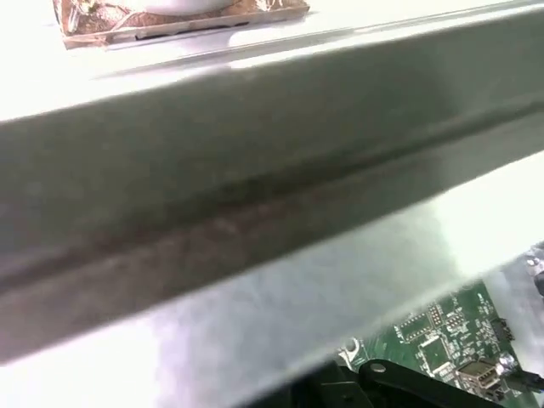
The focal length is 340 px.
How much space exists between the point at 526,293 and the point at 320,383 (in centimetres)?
18.3

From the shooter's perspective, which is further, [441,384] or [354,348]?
[354,348]

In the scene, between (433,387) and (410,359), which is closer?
(433,387)

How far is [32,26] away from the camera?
0.192 m

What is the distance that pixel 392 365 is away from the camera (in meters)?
0.141

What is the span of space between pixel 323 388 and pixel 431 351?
95 mm

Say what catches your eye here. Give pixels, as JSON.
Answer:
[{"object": "blurred grey case wall", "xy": [256, 195]}]

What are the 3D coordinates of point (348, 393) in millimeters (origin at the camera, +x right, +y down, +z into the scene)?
(27, 64, 115)

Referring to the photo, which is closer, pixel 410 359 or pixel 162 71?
pixel 410 359

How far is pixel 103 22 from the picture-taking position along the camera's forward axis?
192mm

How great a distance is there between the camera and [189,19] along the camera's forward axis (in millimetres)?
206

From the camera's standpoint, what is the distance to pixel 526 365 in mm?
213

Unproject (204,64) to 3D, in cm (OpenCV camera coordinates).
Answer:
(-4.2, -9.2, 21.5)

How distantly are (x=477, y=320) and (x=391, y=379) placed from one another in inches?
3.81

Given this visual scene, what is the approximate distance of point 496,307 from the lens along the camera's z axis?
216 millimetres

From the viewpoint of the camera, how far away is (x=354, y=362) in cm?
17.2

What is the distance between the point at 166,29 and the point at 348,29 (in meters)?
0.130

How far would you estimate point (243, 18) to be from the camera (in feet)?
0.715
